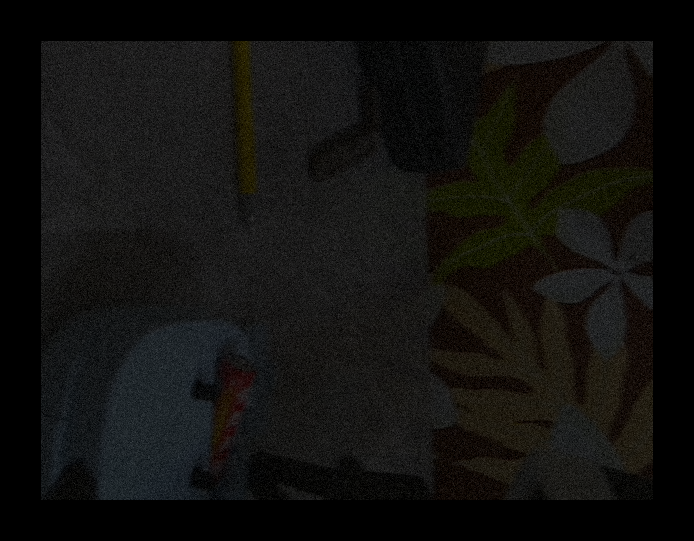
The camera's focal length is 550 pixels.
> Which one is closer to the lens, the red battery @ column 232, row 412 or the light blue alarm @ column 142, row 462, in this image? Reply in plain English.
The nearer one is the light blue alarm.
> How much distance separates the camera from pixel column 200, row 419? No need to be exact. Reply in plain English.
Somewhere near 21 cm.
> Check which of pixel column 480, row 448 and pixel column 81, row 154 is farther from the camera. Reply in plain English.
Pixel column 480, row 448 is further.
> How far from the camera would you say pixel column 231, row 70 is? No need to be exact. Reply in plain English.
28 cm or so.
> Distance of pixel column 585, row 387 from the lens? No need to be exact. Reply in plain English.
Somewhere near 68 cm.
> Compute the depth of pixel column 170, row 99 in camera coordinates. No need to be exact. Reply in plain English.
Roughly 24 cm from the viewpoint.
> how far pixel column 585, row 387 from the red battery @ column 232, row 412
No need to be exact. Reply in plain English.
Straight line: 54 cm.
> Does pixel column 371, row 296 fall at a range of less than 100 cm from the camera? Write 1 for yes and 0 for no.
1
